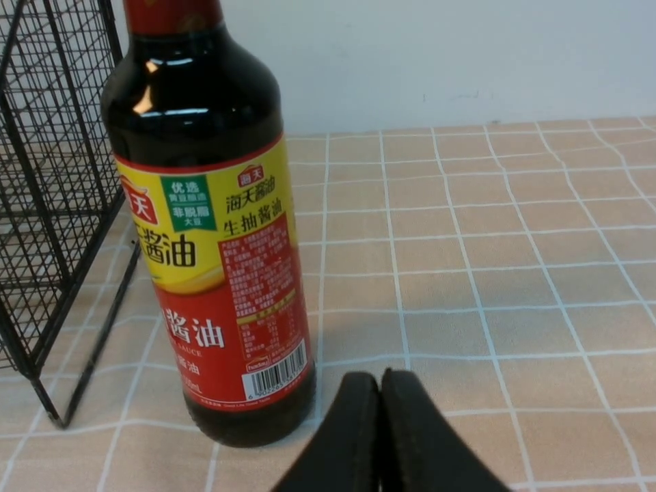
the spot at column 344, row 180 depth value (mm): 524
dist the spot at column 551, row 439 to the spot at column 507, row 354 (mm): 59
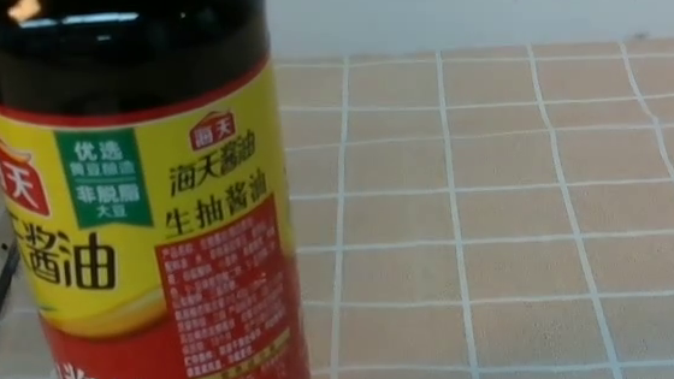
the spot at column 461, row 136 depth value (mm): 522
dist the spot at column 195, row 232 to the spot at column 370, row 256 (mm): 227
